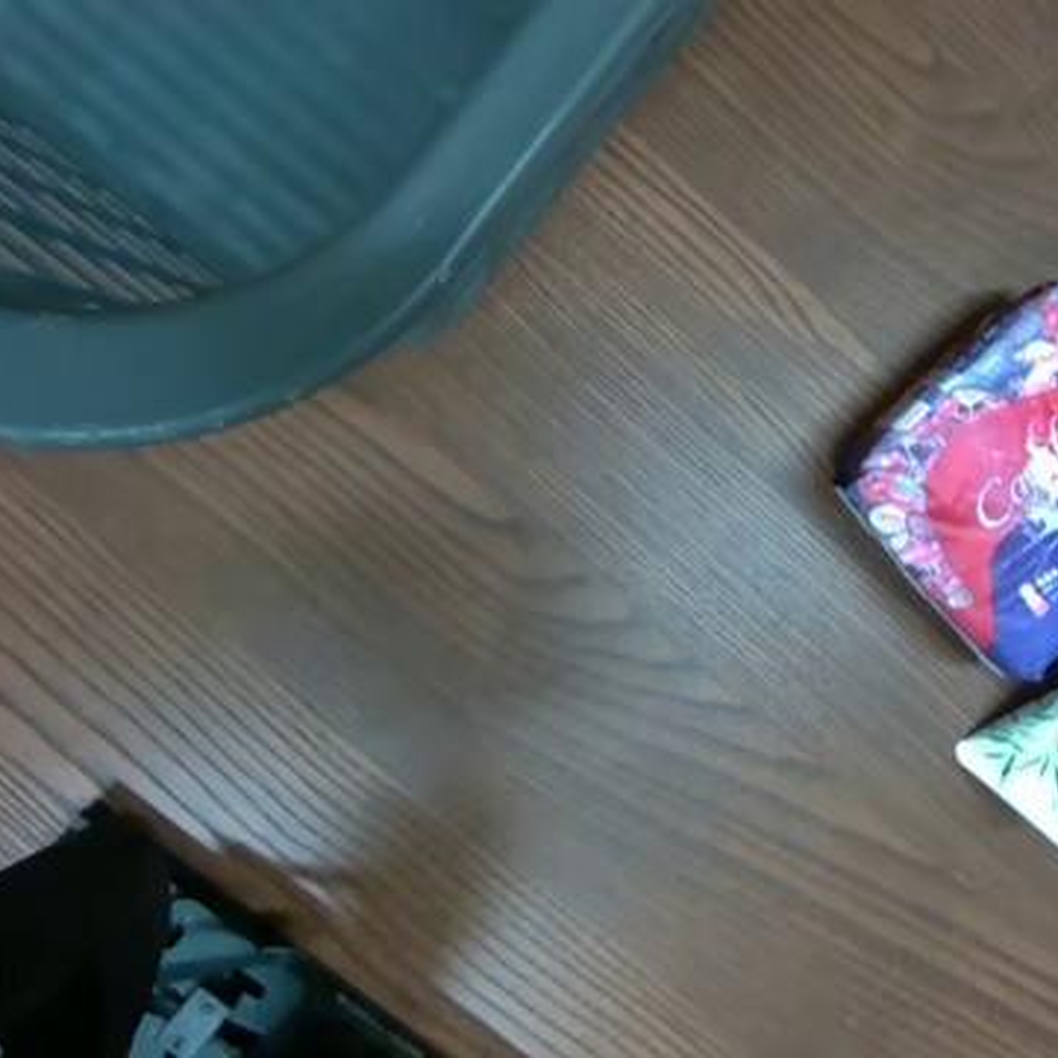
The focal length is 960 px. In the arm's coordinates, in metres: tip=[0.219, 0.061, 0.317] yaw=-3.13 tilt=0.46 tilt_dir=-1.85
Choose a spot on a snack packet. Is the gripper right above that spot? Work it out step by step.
Snack packet: at (1041, 471)
Spot straight below the gripper: (545, 593)
Offset right in the picture ≈ 0.196 m
Offset up in the picture ≈ 0.055 m
Picture right, in the arm's axes = (cos(yaw), sin(yaw)) = (cos(-3.13), sin(-3.13)) = (-1.000, -0.012)
Picture up, in the arm's axes = (-sin(yaw), cos(yaw)) = (0.012, -1.000)
Move = offset right × picture right + offset up × picture up = 0.196 × (-1.000, -0.012) + 0.055 × (0.012, -1.000) = (-0.195, -0.057) m
New position = tip + move = (0.219, 0.061) + (-0.195, -0.057) = (0.024, 0.004) m
Length of the move = √((-0.195)² + (-0.057)²) = 0.203 m
Lined up (within 0.02 m)? 0.203 ≥ 0.02, so no
